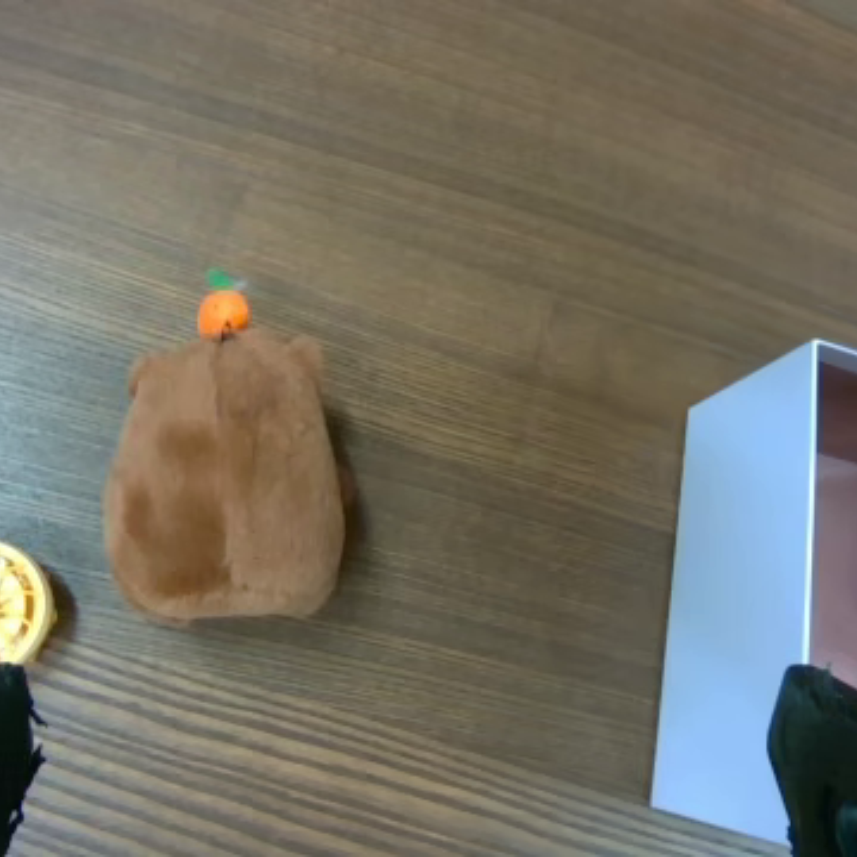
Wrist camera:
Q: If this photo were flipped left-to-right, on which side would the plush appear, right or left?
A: Right.
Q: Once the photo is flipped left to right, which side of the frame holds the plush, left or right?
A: Right.
